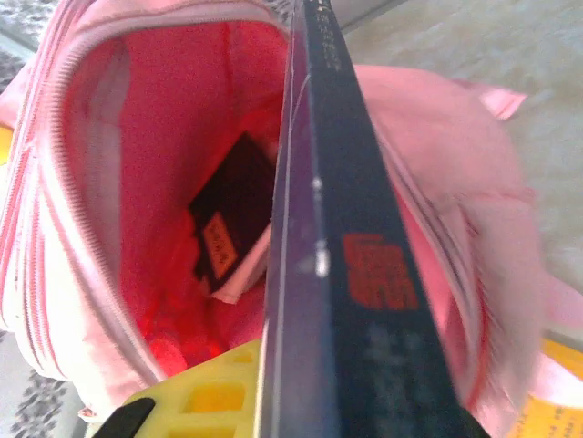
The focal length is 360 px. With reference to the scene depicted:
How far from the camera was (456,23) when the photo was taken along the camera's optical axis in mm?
411

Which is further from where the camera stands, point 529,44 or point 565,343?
point 529,44

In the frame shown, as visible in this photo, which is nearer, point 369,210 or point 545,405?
point 369,210

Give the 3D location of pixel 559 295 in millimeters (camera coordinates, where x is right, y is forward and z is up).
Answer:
(199, 263, -54)

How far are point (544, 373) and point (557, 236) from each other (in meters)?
0.10

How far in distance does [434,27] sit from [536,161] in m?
0.23

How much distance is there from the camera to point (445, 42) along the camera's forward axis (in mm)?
411

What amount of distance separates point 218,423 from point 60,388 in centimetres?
83.0

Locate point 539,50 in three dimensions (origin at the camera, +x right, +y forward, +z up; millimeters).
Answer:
(234, 335, 162)

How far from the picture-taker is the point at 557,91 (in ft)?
1.02

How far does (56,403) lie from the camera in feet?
2.26

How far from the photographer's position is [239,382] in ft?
0.23

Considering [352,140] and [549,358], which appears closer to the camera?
[352,140]

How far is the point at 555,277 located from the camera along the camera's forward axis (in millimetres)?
268

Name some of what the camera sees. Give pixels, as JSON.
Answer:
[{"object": "small black booklet", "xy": [227, 233]}]

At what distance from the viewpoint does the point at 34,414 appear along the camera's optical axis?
0.66 m

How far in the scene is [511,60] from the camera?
0.35 metres
